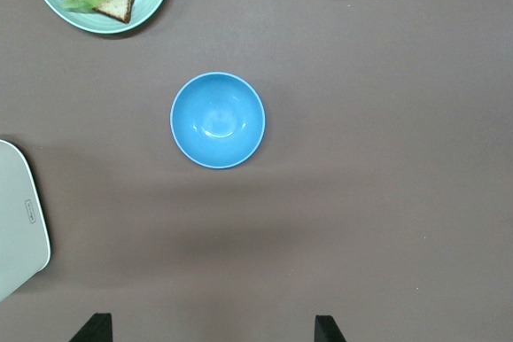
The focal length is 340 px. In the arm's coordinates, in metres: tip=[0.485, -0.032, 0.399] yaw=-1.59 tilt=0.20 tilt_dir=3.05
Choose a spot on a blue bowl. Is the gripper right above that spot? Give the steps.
Blue bowl: at (217, 111)
Spot straight below the gripper: (232, 165)
Error right in the picture ≈ -0.021 m
Error up in the picture ≈ 0.077 m
Picture right, in the arm's axes = (cos(yaw), sin(yaw)) = (cos(-1.59), sin(-1.59)) = (-0.019, -1.000)
Picture up, in the arm's axes = (-sin(yaw), cos(yaw)) = (1.000, -0.019)
Move = error right * picture right + error up * picture up = -0.021 * (-0.019, -1.000) + 0.077 * (1.000, -0.019) = (0.077, 0.020) m
Goal = tip + move = (0.485, -0.032) + (0.077, 0.020) = (0.562, -0.012) m
Distance to move = sqrt(0.077^2 + 0.020^2) = 0.080 m
Lined up (within 0.02 m)? 0.080 >= 0.02, so no
